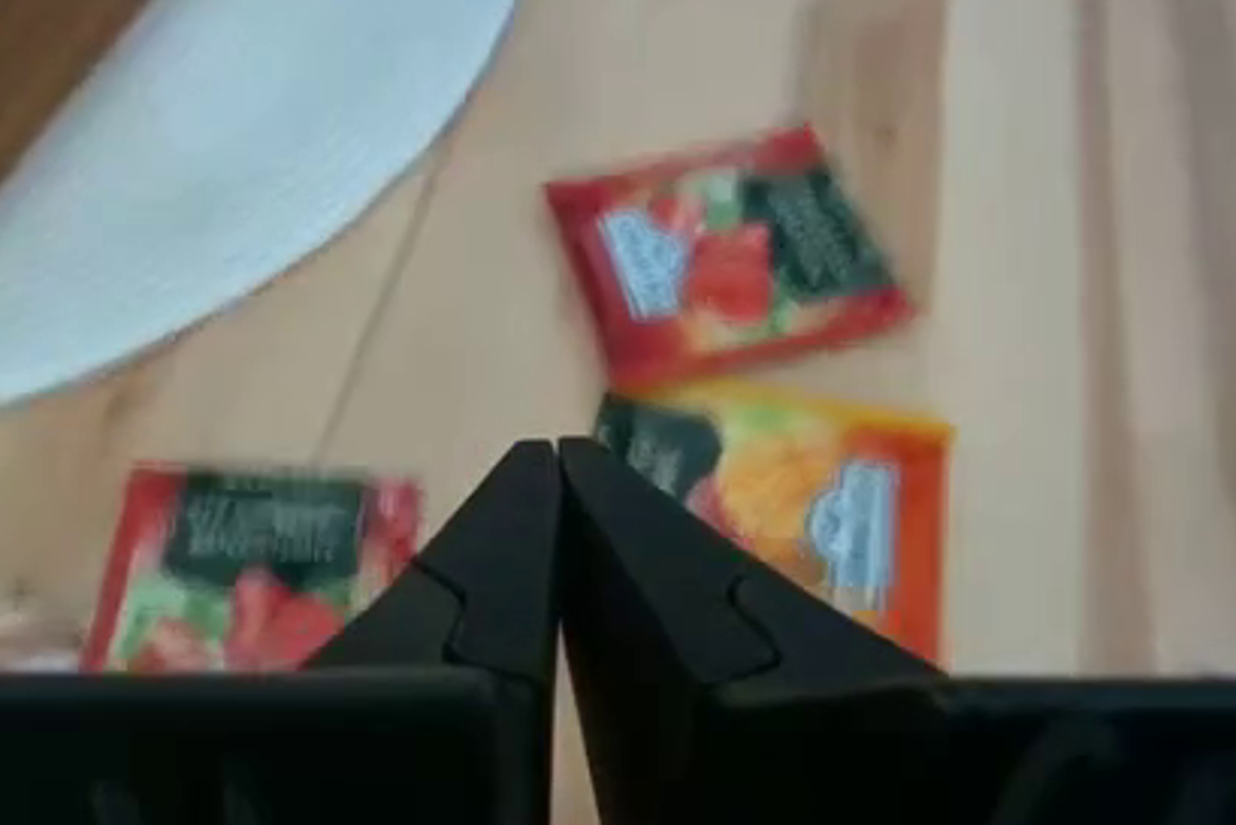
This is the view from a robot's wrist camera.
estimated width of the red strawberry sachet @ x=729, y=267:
8 centimetres
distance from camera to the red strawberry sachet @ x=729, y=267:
26 centimetres
